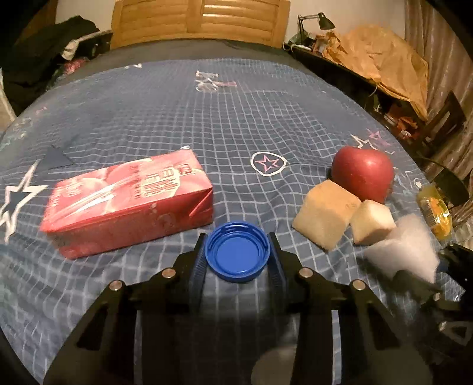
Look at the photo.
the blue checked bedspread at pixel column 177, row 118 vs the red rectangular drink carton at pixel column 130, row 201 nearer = the red rectangular drink carton
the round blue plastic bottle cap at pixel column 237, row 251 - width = 4.1 centimeters
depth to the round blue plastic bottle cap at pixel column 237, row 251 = 11.5 centimeters
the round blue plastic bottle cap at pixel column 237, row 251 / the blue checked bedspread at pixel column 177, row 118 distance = 20.2 centimeters
